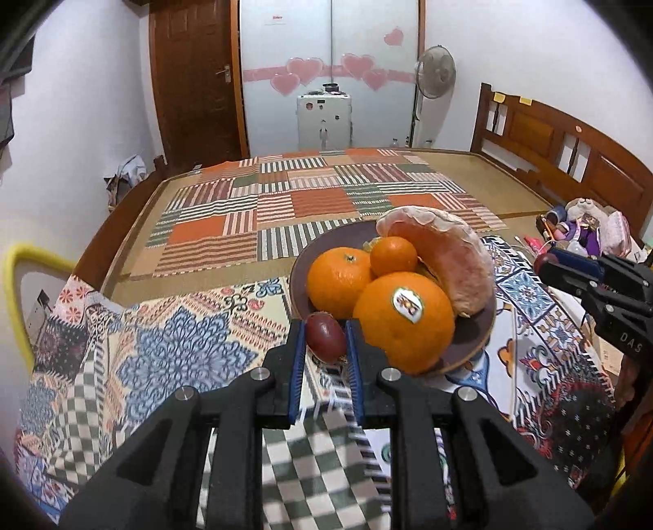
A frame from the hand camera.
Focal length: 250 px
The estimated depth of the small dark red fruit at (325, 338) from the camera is 115 millimetres.
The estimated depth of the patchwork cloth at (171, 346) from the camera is 196 millimetres.
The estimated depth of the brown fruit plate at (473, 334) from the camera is 178 millimetres.
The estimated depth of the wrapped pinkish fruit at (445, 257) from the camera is 170 millimetres.
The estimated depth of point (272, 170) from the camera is 996 millimetres.
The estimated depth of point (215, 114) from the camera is 1997 millimetres.
